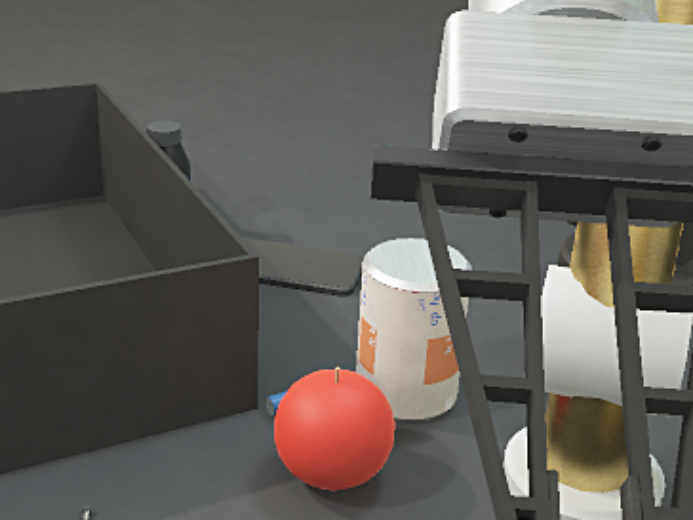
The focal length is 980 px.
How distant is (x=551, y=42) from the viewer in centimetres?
25.9

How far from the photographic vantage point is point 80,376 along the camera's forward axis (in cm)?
61.3

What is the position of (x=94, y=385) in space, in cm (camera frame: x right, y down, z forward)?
(-15.9, 7.9, 62.1)

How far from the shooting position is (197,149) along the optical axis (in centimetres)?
113.1

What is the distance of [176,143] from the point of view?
2.827 feet

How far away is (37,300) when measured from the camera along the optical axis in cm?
57.7

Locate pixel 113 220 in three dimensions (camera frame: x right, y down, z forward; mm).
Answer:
(-225, -39, 946)

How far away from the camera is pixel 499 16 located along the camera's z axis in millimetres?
264

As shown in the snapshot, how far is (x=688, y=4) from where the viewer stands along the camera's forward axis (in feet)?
1.64

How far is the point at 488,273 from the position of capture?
0.798 feet

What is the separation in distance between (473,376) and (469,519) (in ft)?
1.30
